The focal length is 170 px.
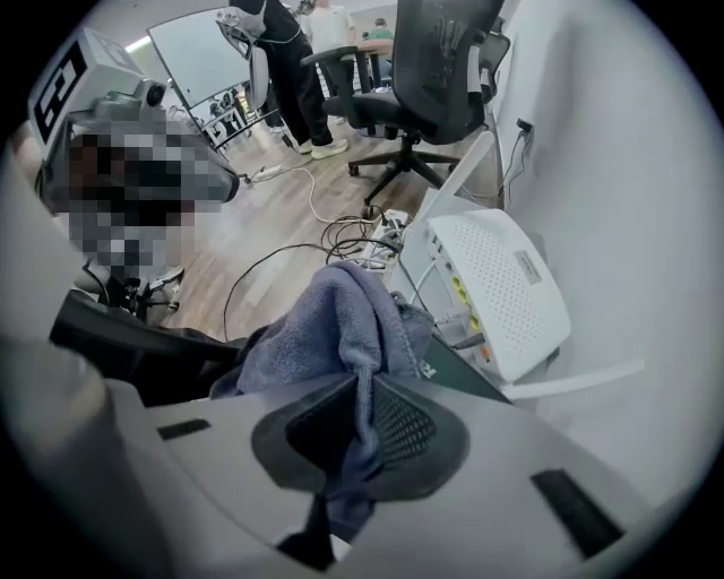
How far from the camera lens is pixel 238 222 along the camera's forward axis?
0.969 metres

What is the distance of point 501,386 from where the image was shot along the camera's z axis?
11.5 centimetres

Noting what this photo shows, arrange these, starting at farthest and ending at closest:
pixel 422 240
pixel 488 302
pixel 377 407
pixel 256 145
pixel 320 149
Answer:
pixel 256 145 > pixel 320 149 > pixel 422 240 > pixel 488 302 > pixel 377 407

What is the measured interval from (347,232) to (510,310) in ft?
2.366

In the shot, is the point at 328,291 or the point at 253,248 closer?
the point at 328,291

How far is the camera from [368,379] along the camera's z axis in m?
0.099

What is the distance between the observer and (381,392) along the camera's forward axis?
89mm

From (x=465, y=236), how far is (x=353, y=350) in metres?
0.155

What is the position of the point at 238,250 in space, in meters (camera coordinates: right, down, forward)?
(-0.741, -0.226, 0.844)

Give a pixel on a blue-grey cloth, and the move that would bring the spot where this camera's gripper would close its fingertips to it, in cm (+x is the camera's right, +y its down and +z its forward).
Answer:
(338, 328), offset (-1.1, -2.8, 0.2)

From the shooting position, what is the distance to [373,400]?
0.097 metres

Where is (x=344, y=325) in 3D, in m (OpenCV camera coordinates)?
(-0.014, 0.023, 0.107)

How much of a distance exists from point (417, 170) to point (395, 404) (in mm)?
927

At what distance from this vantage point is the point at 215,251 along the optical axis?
88.7 cm

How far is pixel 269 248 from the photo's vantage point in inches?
31.63

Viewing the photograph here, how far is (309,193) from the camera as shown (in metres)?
0.942

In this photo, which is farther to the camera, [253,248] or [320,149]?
[320,149]

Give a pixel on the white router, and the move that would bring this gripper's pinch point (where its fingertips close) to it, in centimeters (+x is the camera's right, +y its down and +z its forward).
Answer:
(498, 288), offset (13.0, -5.3, 2.9)

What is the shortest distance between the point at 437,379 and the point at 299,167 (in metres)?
1.559
